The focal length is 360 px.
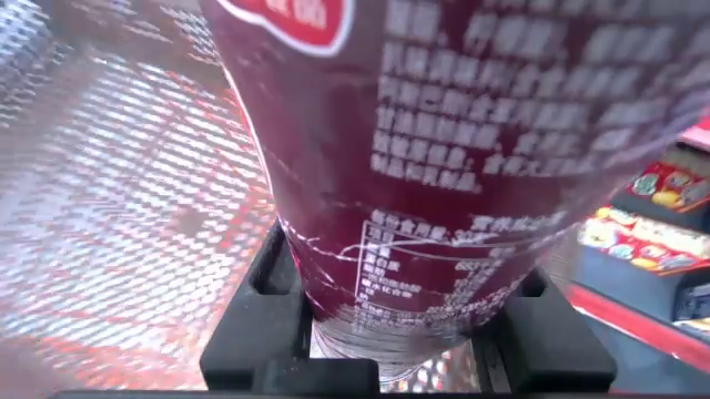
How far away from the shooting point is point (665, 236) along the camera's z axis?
0.444 m

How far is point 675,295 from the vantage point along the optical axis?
0.476 metres
